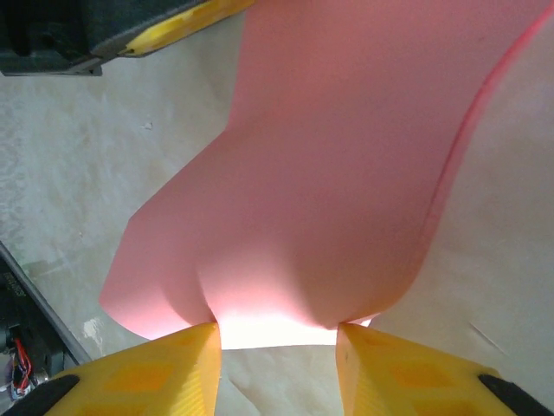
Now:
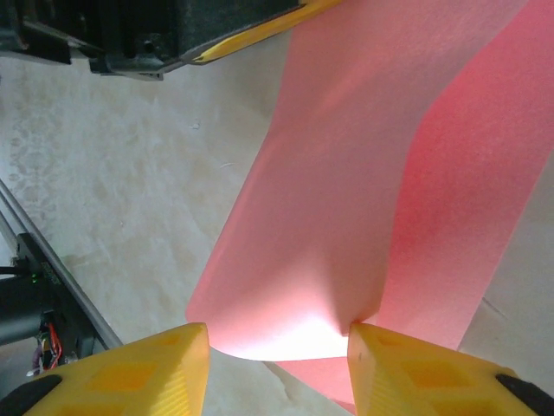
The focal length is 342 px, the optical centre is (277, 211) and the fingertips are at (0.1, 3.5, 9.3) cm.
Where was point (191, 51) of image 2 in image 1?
[104, 45]
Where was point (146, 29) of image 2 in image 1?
[41, 18]
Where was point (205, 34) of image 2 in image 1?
[117, 22]
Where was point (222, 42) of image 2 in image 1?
[148, 30]
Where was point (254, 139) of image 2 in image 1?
[209, 138]
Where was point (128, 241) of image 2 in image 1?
[88, 251]
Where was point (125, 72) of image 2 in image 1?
[27, 73]
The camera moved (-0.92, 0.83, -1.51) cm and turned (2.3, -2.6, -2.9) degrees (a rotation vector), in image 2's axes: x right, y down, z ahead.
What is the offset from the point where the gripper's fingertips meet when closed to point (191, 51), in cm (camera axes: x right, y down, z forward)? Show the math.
Same point in image 1: (104, 45)
Lens distortion: small
Without the rotation = (104, 45) rotated by (-2.3, 2.6, 2.9) degrees = (134, 57)
Shift in x = 134 - 191 = -57 px
Pixels from centre = 134 - 277 = -143 px
Depth = (focal length · move right - pixels from centre · move ahead) / shift = (342 · (-0.92) - (-143) · (-1.51)) / (-57) = (-314.64 - 215.93) / (-57) = -530.57 / (-57) = 9.3 cm
Right of the camera = (x - centre x) · depth / focal length = (191 - 277) · 9.3 / 342 = -2.3 cm
Down from the camera = (y - centre y) · depth / focal length = (51 - 211) · 9.3 / 342 = -4.4 cm
From the fingertips = (right, down, depth) - fingertips = (-2.3, -4.4, 9.3) - (0.1, 3.5, 9.3) = (-2.4, -7.9, 0.0) cm
Between the fingers? no
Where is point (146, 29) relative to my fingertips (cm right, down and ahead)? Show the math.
Same point in image 1: (41, 18)
Lens distortion: small
Without the rotation = (41, 18) rotated by (-2.3, 2.6, 2.9) degrees = (77, 30)
Shift in x = 77 - 146 = -69 px
Pixels from centre = 77 - 277 = -200 px
Depth = (focal length · move right - pixels from centre · move ahead) / shift = (342 · (-0.92) - (-200) · (-1.51)) / (-69) = (-314.64 - 302) / (-69) = -616.64 / (-69) = 8.9 cm
Right of the camera = (x - centre x) · depth / focal length = (146 - 277) · 8.9 / 342 = -3.4 cm
Down from the camera = (y - centre y) · depth / focal length = (29 - 211) · 8.9 / 342 = -4.7 cm
From the fingertips = (right, down, depth) - fingertips = (-3.4, -4.7, 8.9) - (0.1, 3.5, 9.3) = (-3.5, -8.2, -0.4) cm
Between the fingers? no
